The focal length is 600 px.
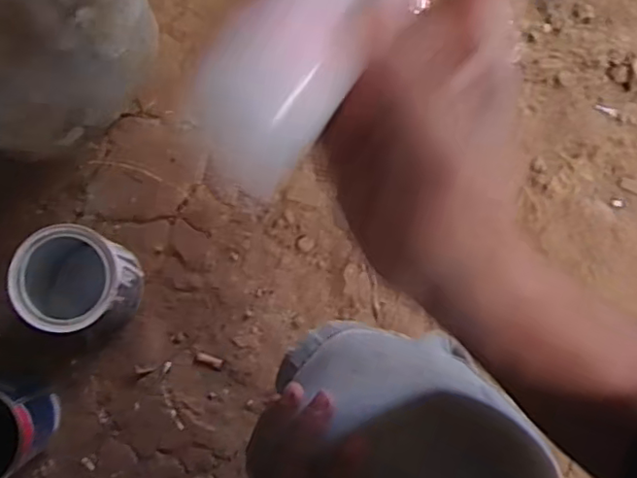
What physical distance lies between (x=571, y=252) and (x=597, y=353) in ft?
1.884

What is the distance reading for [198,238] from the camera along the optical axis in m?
0.762

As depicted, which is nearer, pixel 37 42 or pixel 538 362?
pixel 538 362

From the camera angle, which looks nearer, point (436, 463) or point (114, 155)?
point (436, 463)

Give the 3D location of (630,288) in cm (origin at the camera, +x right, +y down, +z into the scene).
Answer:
(41.1, 6.5, 81.4)

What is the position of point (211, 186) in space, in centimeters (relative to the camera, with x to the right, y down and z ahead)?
(-14.0, -6.8, 77.1)

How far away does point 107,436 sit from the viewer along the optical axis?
0.744 metres

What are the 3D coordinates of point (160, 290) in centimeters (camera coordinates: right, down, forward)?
(-20.2, 6.6, 75.3)

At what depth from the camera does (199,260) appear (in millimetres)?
761

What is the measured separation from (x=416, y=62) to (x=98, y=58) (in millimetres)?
452

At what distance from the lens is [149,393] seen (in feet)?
2.421

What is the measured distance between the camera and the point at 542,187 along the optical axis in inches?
31.85

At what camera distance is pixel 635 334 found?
0.928 ft

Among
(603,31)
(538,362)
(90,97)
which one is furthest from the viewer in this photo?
(603,31)

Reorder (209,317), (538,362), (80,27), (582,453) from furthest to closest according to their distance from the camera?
(209,317)
(80,27)
(582,453)
(538,362)

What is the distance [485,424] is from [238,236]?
1.526 feet

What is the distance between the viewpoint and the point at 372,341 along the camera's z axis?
375 millimetres

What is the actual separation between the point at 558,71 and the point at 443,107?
0.747 m

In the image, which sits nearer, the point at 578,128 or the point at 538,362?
the point at 538,362

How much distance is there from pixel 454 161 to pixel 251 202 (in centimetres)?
59.8

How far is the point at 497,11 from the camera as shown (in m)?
0.205

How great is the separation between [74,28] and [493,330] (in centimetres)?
41.2

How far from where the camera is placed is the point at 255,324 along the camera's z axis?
77.3 cm
